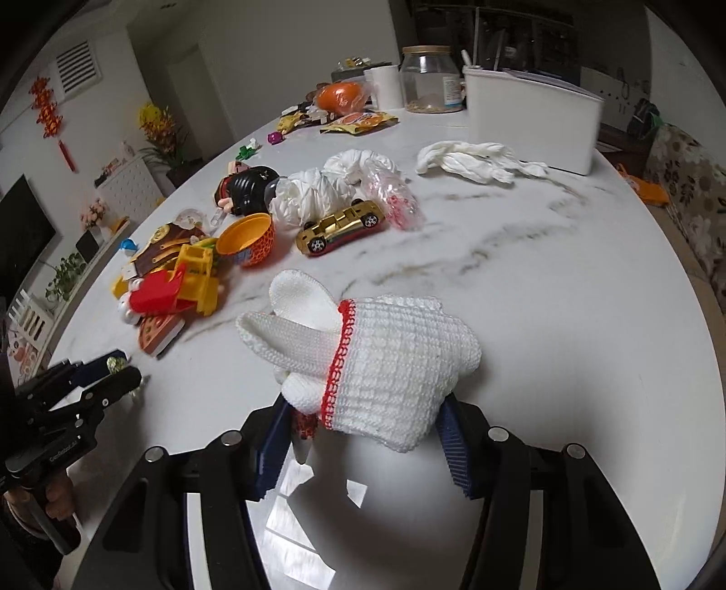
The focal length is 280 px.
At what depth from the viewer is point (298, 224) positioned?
0.657 feet

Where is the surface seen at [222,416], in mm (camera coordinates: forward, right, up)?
(136, -81, -58)

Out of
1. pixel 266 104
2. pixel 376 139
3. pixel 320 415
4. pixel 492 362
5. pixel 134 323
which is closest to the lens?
pixel 320 415

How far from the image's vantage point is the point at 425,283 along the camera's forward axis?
16.6 cm

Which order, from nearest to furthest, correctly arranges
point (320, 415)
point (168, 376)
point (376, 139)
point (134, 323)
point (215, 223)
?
point (320, 415) < point (168, 376) < point (134, 323) < point (215, 223) < point (376, 139)

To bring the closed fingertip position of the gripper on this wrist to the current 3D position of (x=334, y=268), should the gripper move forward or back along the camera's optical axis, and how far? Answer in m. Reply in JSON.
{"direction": "forward", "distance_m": 0.059}

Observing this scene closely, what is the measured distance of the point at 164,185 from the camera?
2.032 m

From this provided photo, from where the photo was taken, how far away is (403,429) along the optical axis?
0.088 m

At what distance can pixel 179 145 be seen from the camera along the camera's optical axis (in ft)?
6.209

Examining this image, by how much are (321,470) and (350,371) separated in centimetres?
5.9

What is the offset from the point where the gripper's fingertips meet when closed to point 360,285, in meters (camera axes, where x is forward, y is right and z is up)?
(0.045, -0.004, 0.054)

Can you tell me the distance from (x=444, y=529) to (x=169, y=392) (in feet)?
0.600

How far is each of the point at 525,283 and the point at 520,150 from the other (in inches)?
7.79

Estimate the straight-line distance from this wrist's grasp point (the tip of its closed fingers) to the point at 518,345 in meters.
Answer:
0.082

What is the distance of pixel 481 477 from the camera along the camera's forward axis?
0.061 m

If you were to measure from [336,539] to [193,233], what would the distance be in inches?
10.51

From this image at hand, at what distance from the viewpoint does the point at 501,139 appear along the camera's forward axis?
0.767 ft

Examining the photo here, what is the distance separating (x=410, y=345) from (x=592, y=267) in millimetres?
164

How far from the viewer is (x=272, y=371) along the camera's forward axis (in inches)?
5.83

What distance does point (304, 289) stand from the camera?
118mm

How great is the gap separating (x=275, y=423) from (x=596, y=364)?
0.158m

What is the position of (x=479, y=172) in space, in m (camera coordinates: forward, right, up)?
(0.217, 0.106, 0.131)

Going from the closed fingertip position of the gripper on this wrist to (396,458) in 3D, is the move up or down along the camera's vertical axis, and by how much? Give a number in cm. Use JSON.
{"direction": "down", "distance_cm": 2.7}

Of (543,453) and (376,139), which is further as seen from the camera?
(376,139)

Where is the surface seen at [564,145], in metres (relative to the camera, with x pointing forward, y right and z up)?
(0.203, 0.219, 0.185)

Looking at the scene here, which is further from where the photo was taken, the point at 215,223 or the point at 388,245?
the point at 215,223

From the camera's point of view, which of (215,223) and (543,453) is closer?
(543,453)
